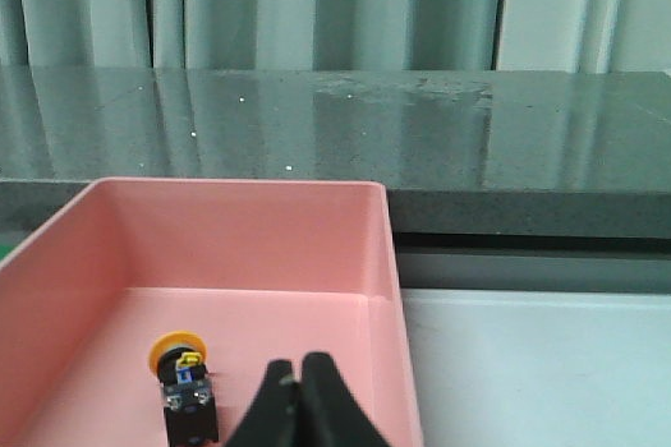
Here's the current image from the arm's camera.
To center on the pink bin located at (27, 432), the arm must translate left.
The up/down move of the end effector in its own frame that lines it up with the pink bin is 17 cm down.
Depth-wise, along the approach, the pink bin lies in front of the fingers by 22 cm.
